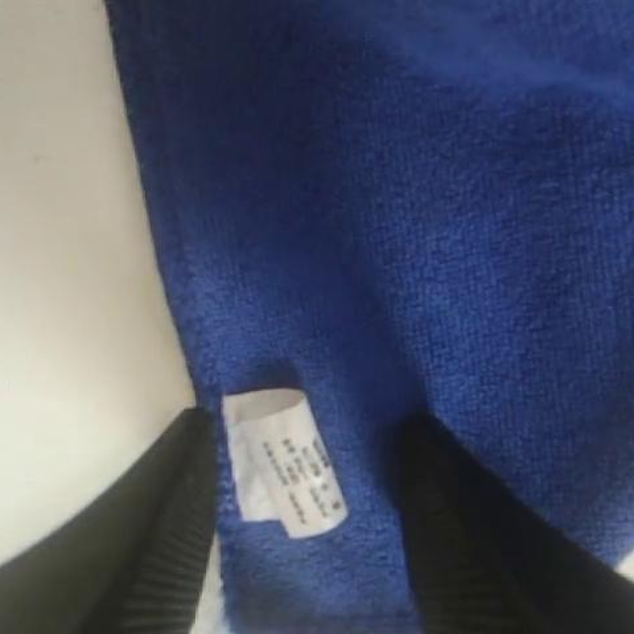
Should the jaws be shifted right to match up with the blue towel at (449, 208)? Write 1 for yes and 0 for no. 1
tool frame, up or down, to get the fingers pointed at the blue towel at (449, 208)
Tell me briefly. It's up.
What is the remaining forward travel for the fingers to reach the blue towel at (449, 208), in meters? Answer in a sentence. The gripper's remaining advance to be level with the blue towel at (449, 208) is 0.009 m.
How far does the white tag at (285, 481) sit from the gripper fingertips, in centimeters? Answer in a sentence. From the end effector fingertips to the white tag at (285, 481) it is 0.6 cm.
